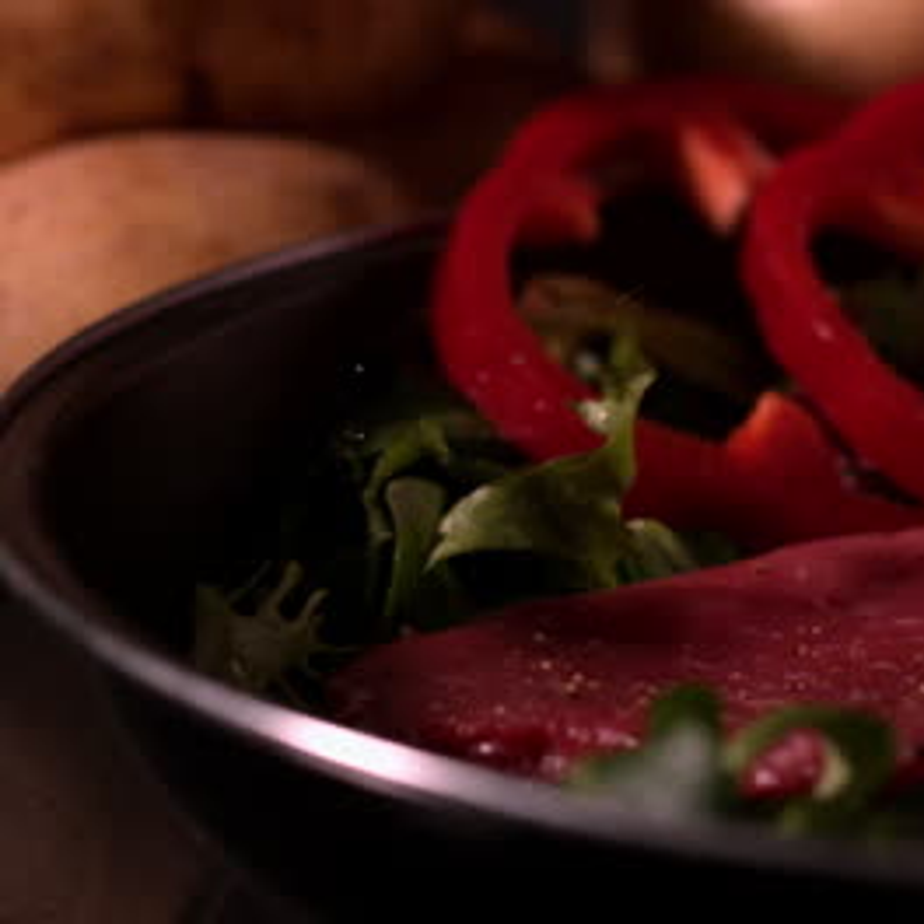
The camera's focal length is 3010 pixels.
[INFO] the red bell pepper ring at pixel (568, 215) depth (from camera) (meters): 0.46
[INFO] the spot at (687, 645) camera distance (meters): 0.37
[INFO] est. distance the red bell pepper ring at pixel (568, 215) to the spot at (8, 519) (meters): 0.13
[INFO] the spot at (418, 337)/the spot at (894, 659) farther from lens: spot at (418, 337)
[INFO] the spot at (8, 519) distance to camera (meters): 0.36
